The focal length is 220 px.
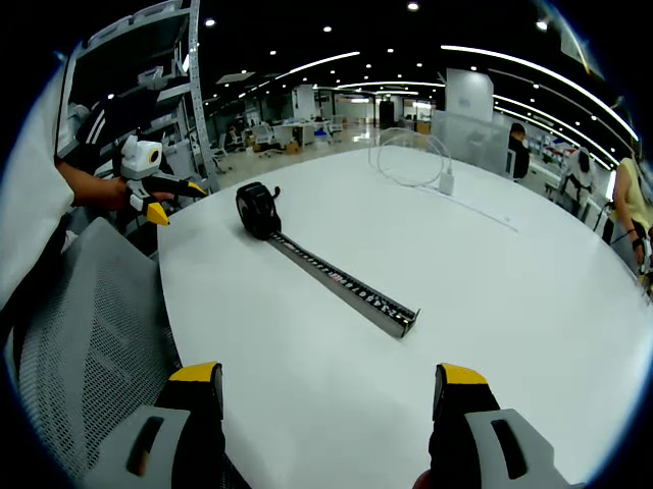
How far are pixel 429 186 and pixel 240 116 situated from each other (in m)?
5.771

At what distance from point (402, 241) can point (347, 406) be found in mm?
237

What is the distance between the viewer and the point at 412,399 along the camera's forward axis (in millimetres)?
142

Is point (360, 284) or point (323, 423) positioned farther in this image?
point (360, 284)

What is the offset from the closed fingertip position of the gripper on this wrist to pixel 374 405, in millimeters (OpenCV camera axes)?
(32, 58, 17)

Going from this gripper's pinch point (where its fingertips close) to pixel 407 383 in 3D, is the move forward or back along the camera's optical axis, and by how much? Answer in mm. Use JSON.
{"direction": "forward", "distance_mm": 29}

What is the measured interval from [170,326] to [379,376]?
249mm

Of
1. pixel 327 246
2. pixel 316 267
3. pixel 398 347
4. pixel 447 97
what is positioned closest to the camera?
pixel 398 347

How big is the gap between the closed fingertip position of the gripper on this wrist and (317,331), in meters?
0.081

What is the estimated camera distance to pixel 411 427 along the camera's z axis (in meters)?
0.123

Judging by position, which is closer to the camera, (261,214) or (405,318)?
(405,318)

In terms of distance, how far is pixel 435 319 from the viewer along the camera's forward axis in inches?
7.94

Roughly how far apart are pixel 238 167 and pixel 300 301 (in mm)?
4011

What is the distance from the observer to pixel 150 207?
23.6 cm

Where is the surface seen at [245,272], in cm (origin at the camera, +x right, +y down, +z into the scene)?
(-11.5, 1.9, 27.7)

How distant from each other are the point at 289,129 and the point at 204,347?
4708 millimetres

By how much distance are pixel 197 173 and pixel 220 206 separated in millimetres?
955

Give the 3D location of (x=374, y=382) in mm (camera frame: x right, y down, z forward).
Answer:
(38, 105, 159)

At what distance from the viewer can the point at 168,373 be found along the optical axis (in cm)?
18.0

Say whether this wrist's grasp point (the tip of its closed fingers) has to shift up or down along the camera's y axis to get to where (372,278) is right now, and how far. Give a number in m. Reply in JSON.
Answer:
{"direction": "up", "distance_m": 0.038}

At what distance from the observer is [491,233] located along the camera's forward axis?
31.6cm

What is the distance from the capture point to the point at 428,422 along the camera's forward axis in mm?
124

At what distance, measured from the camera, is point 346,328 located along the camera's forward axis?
0.204 m

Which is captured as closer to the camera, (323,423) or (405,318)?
(323,423)

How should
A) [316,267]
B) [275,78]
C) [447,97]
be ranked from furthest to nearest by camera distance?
1. [275,78]
2. [447,97]
3. [316,267]

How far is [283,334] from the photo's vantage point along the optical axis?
0.663ft

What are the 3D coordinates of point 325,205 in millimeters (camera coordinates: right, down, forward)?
(-8, -105, 416)
